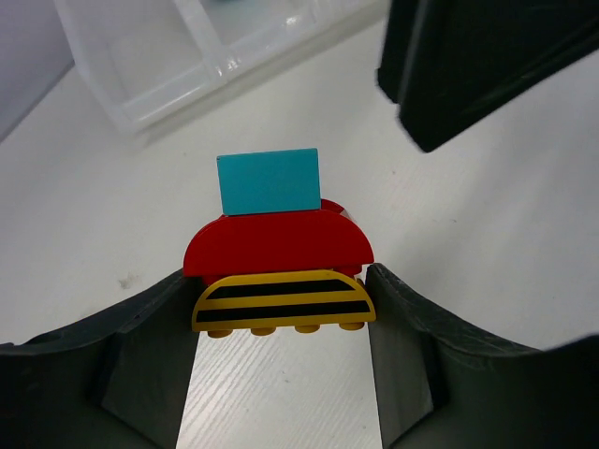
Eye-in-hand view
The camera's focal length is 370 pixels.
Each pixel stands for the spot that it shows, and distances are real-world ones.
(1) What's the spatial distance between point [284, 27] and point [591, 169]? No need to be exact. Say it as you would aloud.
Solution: Thirty-one centimetres
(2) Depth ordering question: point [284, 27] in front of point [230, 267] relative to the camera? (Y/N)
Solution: N
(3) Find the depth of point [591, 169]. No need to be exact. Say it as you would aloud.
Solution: Thirty-one centimetres
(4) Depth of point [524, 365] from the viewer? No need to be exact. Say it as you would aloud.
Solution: Four centimetres
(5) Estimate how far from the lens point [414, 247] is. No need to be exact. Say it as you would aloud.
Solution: Thirty-one centimetres
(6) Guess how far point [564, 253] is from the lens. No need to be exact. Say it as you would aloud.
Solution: Twenty-nine centimetres
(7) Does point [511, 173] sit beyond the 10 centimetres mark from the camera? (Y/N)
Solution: Y
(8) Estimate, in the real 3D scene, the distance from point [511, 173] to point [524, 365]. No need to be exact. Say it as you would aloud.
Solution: Thirty-three centimetres
